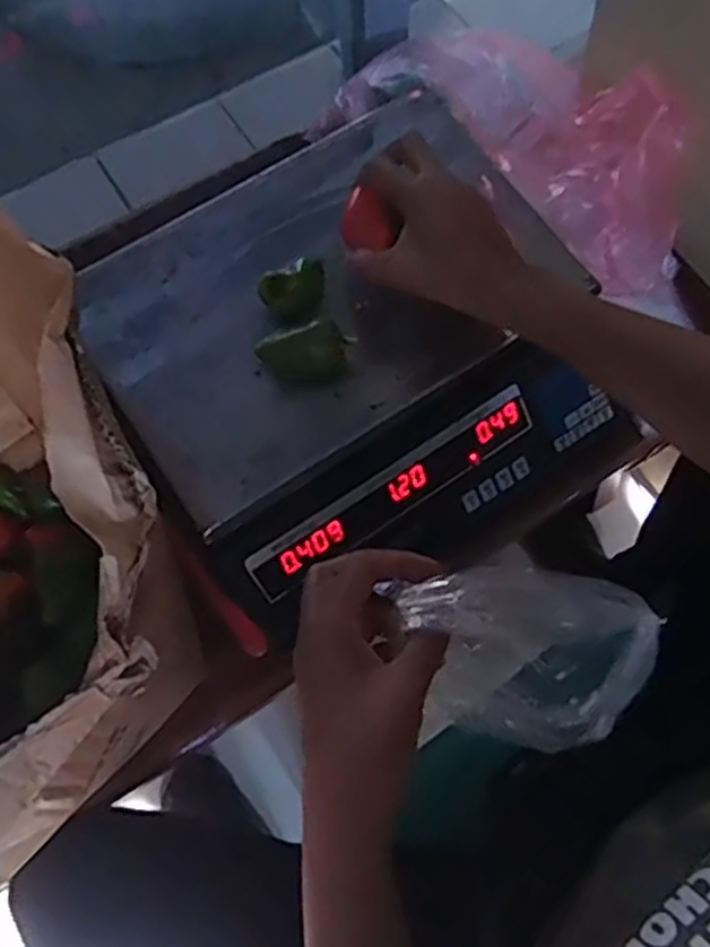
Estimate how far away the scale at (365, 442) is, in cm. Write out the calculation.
Edge pixels: (162, 501), (587, 272)
Physical size ≈ 36.8 cm
Size in pixels = sqrt((587 - 162)^2 + (501 - 272)^2) = 483 px
Focal length ≈ 800 px
Depth = focal length * physical size / size in pixels = 800 * 36.8 / 483 = 61.0 cm
